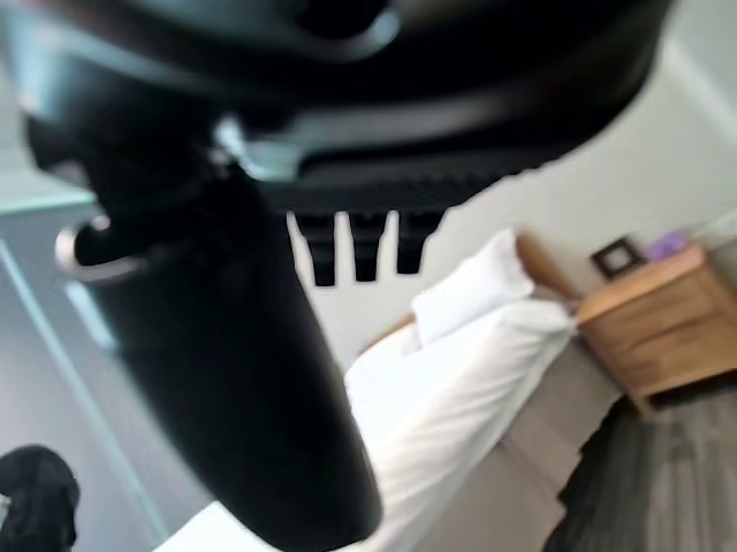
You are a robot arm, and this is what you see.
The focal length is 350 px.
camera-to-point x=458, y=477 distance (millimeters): 707
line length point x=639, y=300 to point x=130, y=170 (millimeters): 1376
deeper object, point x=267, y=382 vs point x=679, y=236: point x=679, y=236
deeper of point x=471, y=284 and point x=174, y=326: point x=471, y=284
